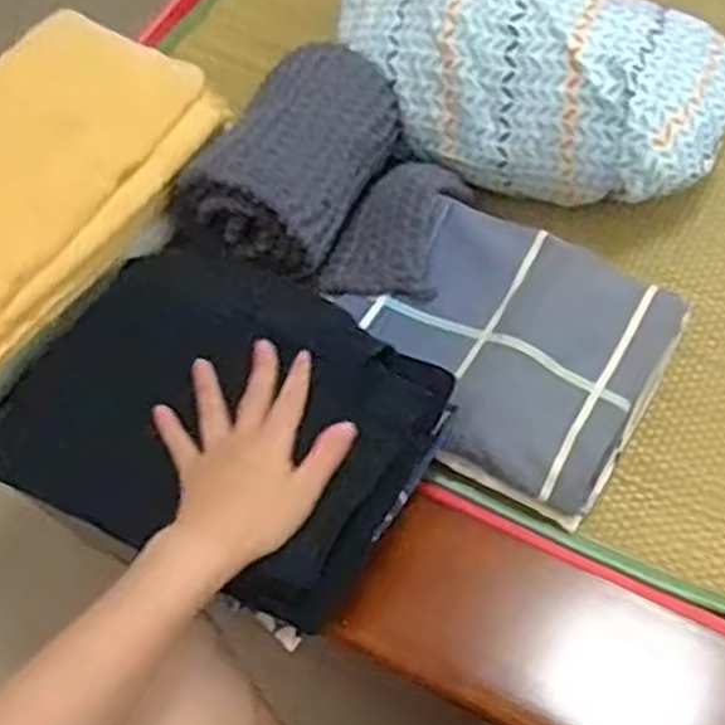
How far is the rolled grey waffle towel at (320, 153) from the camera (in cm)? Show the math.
Opposite edges: (178, 178), (430, 290)
Physical size ≈ 21.6 cm
Size in pixels = √((430 - 178)² + (290 - 178)²) = 276 px
Focal length ≈ 880 px
Depth = focal length × physical size / size in pixels = 880 × 21.6 / 276 = 68.9 cm
